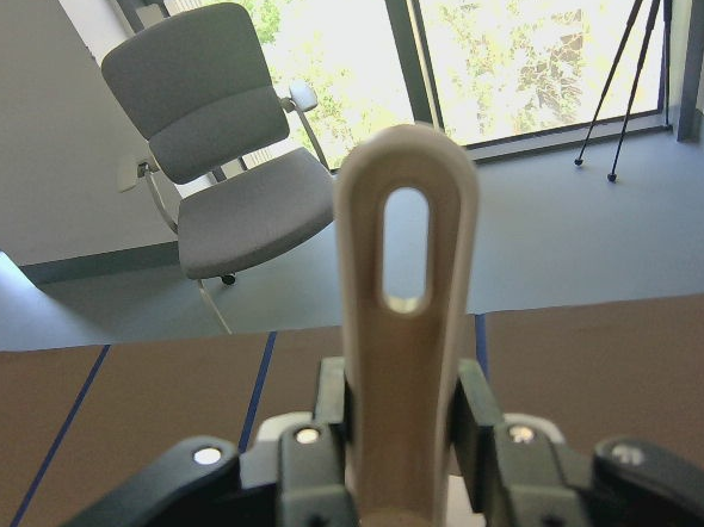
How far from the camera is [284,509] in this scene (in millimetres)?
83

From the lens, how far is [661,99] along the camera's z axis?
2012 mm

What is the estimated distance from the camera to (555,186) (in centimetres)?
192.5

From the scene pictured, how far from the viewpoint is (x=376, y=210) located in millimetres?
117

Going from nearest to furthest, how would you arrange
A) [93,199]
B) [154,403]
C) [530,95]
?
1. [154,403]
2. [93,199]
3. [530,95]

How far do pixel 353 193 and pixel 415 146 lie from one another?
1.6cm

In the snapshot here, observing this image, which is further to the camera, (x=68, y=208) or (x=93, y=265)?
(x=93, y=265)

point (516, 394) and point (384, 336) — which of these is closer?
point (384, 336)

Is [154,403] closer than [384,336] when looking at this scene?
No

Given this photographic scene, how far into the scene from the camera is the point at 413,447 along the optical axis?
144 mm

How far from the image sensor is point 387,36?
1.951m

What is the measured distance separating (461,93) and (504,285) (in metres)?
0.867

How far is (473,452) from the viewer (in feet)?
0.390

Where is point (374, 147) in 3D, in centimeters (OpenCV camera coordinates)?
(0.4, -2.3, 11.0)

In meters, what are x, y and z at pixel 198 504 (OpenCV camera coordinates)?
(-0.026, 0.040, 0.092)

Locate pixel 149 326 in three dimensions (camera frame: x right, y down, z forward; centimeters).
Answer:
(-70.5, 21.9, 193.0)

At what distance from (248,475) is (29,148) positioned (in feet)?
6.723

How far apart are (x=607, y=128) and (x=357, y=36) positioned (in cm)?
98.8

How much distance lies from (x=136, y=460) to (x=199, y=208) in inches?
41.41

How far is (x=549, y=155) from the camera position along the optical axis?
82.22 inches

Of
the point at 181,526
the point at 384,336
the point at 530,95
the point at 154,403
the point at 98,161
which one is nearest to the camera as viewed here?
the point at 181,526

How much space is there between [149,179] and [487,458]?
1.480 meters

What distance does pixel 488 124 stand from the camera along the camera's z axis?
86.06 inches
